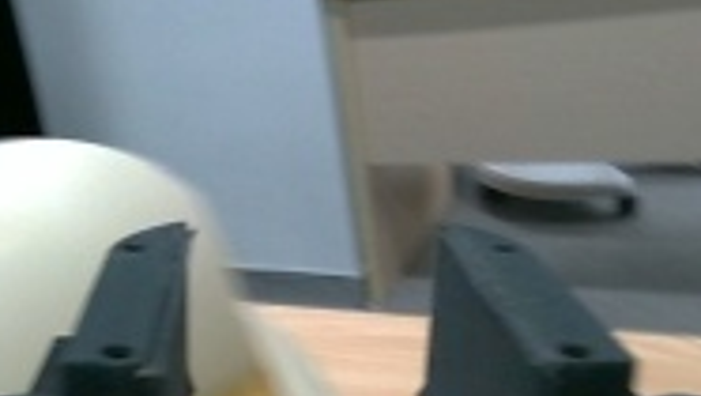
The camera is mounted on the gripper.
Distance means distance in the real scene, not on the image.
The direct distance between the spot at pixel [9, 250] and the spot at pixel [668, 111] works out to 1.32 meters.
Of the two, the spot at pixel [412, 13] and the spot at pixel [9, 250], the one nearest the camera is the spot at pixel [9, 250].
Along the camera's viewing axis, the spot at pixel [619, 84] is 1.35 meters out.
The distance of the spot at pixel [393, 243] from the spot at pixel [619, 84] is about 0.61 meters.
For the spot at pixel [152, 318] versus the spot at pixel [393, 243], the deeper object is the spot at pixel [393, 243].
